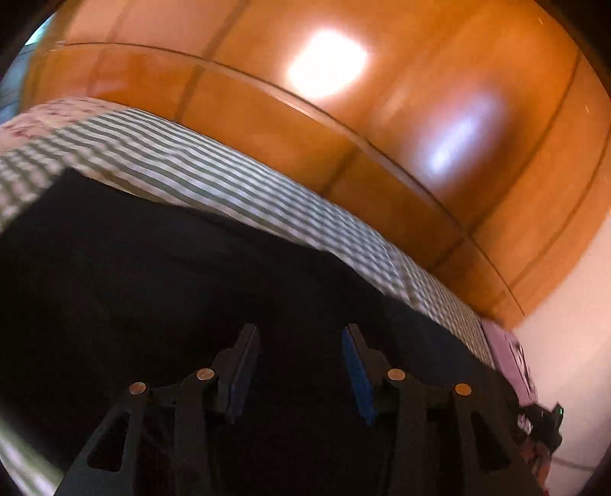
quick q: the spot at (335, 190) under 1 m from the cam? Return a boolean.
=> true
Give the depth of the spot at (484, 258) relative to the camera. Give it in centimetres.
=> 54.1
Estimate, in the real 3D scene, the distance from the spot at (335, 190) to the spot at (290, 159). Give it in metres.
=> 0.118
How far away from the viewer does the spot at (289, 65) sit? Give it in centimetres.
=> 33.0
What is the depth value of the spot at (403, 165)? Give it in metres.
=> 0.434
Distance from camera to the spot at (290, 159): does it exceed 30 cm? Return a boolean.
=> true
